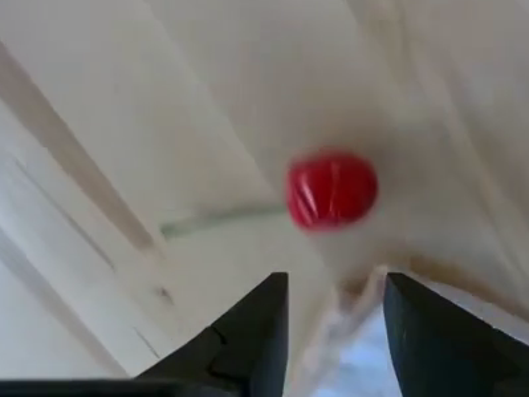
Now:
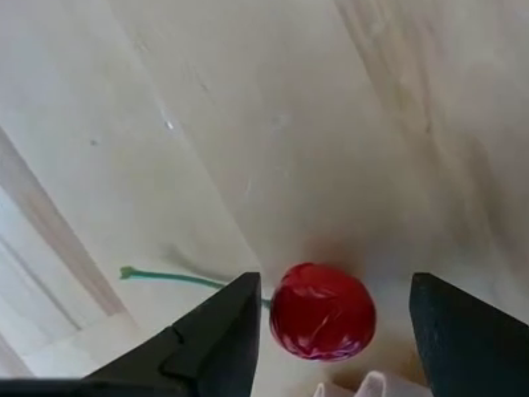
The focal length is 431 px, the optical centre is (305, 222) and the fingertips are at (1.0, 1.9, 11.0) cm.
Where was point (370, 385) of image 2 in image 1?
[375, 283]
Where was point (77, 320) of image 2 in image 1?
[109, 255]
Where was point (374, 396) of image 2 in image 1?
[377, 295]
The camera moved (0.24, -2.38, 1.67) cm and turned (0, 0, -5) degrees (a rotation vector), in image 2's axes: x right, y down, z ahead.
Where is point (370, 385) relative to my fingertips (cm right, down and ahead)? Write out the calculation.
Match in image 1: (375, 283)
Lens distortion: small
Corrected for the turn = (375, 283) rotated by (0, 0, 5) degrees = (369, 289)
Disparity in y = 289 - 385 = -96 px
Pixels from centre = 289 - 222 = 67 px
Depth = (focal length * move down - pixels from centre * move ahead) / disparity = (431 * (-2.38) - 67 * 1.67) / (-96) = (-1025.78 - 111.89) / (-96) = -1137.67 / (-96) = 11.9 cm
Right of the camera = (x - centre x) * depth / focal length = (370 - 305) * 11.9 / 431 = 1.8 cm
Down from the camera = (y - centre y) * depth / focal length = (385 - 222) * 11.9 / 431 = 4.5 cm
From the fingertips = (right, down, depth) - fingertips = (1.8, 4.5, 11.9) - (1.0, 1.9, 11.0) = (0.8, 2.6, 0.9) cm
Would closing now pinch that exact spot? no
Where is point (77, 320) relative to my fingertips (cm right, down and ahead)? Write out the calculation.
Match in image 1: (109, 255)
Lens distortion: small
Corrected for the turn = (109, 255) rotated by (0, 0, 5) degrees = (107, 238)
Disparity in y = 238 - 320 = -82 px
Pixels from centre = 238 - 222 = 16 px
Depth = (focal length * move down - pixels from centre * move ahead) / disparity = (431 * (-2.38) - 16 * 1.67) / (-82) = (-1025.78 - 26.72) / (-82) = -1052.5 / (-82) = 12.8 cm
Right of the camera = (x - centre x) * depth / focal length = (77 - 305) * 12.8 / 431 = -6.8 cm
Down from the camera = (y - centre y) * depth / focal length = (320 - 222) * 12.8 / 431 = 2.9 cm
From the fingertips = (right, down, depth) - fingertips = (-6.8, 2.9, 12.8) - (1.0, 1.9, 11.0) = (-7.8, 1.0, 1.8) cm
Would closing now pinch that exact spot? no
